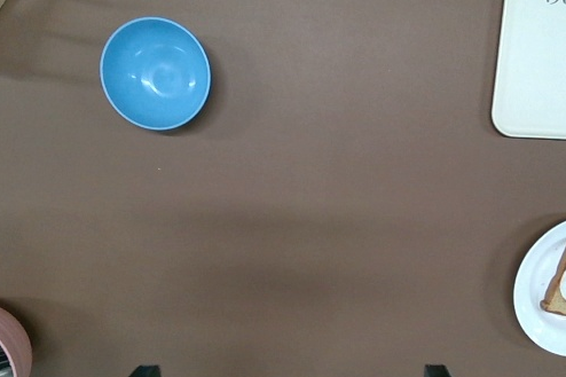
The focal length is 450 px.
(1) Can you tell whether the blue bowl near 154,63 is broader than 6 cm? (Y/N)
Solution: Y
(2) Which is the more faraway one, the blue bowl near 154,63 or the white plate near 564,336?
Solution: white plate
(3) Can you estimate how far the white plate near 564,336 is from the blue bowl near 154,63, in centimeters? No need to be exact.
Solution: 71
